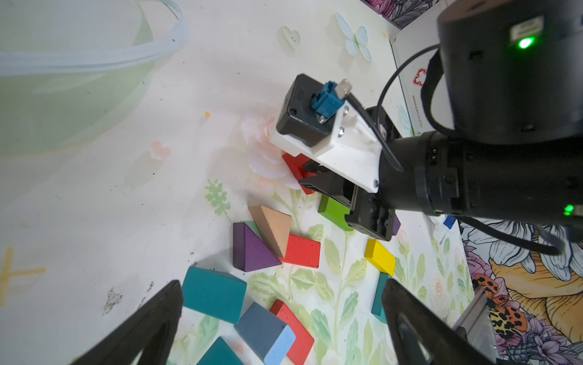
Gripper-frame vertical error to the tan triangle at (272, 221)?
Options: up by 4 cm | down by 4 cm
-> down by 4 cm
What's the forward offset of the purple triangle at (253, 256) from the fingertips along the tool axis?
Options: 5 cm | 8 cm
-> 8 cm
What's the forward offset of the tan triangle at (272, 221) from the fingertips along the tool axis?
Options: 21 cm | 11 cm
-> 11 cm
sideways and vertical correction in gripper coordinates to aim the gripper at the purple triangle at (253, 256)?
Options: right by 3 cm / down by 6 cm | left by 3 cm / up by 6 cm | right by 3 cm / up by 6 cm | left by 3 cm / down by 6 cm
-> left by 3 cm / down by 6 cm
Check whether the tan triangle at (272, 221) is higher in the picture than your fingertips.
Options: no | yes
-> yes
